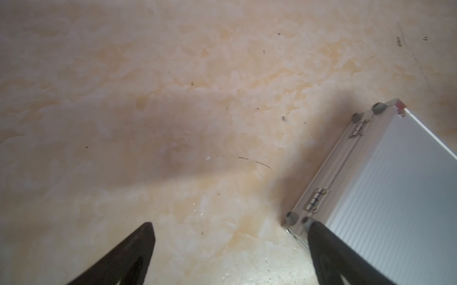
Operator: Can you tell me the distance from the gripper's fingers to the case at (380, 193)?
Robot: 18.4 cm.
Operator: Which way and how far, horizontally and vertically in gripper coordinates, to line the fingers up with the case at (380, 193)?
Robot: Right: 16.6 cm and down: 4.0 cm.
